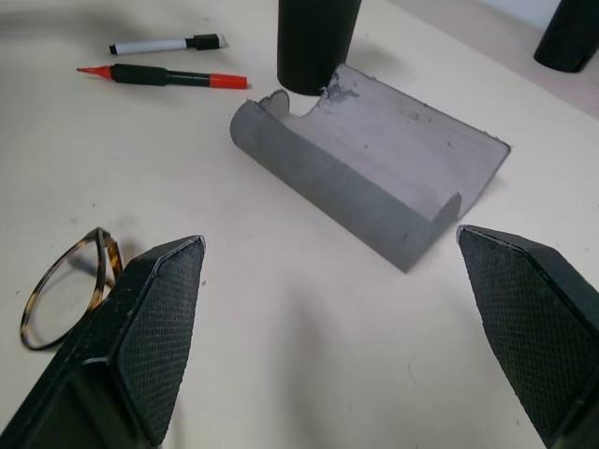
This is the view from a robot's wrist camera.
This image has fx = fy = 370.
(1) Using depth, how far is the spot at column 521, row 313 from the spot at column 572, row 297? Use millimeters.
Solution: 12 millimeters.
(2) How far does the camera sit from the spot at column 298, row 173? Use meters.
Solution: 0.231 meters.
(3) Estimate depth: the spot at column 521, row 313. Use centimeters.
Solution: 7.4 centimeters.
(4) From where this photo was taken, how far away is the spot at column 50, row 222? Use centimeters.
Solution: 20.3 centimeters.
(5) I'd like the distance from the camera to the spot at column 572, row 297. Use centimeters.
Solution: 6.3 centimeters.
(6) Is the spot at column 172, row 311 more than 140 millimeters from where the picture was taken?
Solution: No.
